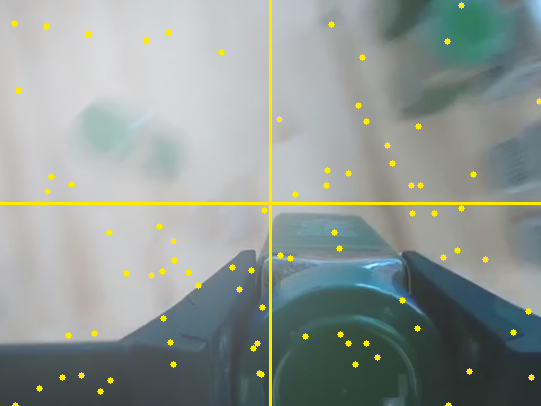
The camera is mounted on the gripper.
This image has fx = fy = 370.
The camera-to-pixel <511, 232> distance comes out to 28.2cm.
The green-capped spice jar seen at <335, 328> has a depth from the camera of 6.4cm.
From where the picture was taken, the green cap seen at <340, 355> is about 6.4cm away.
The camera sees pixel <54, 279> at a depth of 37.9cm.
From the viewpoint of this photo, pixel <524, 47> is 21.4cm away.
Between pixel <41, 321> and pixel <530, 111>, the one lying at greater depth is pixel <41, 321>.
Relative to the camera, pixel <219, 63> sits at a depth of 37.5cm.
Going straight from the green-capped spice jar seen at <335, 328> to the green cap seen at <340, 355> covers 0.5cm.
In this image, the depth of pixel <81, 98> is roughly 39.2cm.
